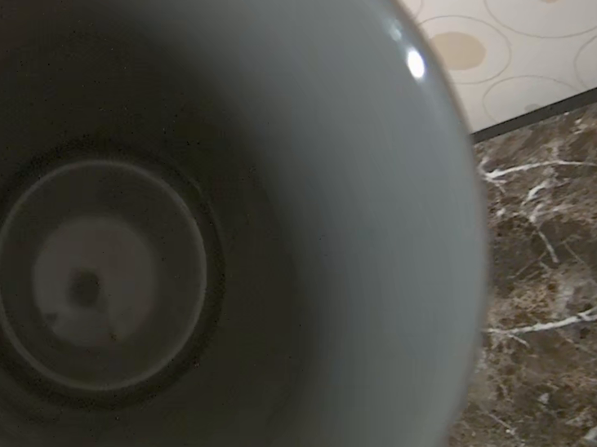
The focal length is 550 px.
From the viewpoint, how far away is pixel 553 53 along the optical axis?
0.63m

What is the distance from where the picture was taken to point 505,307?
0.58 m

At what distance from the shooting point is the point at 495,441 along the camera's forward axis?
1.708ft

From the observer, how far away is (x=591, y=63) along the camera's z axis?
0.63 m

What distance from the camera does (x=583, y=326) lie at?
1.674 ft
